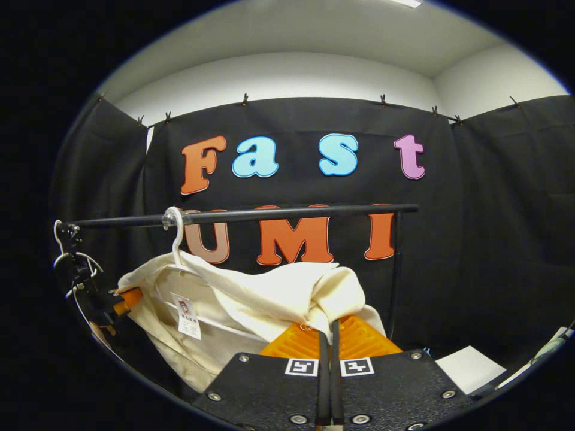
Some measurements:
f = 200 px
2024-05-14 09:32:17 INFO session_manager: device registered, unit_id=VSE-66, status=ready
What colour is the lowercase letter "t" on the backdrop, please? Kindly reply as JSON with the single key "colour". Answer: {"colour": "purple"}
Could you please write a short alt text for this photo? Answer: A gripper holds a cream garment beside a black rail, in front of a dark curtain with colourful letters on it.
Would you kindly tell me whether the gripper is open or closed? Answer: Closed, or nearly so
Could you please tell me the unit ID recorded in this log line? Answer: The unit ID recorded in the log line is VSE-66.
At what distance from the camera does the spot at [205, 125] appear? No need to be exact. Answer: ~939 millimetres
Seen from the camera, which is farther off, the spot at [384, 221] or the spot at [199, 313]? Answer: the spot at [384, 221]
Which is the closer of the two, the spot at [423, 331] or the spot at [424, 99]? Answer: the spot at [423, 331]
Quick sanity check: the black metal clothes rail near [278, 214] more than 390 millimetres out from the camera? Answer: nope
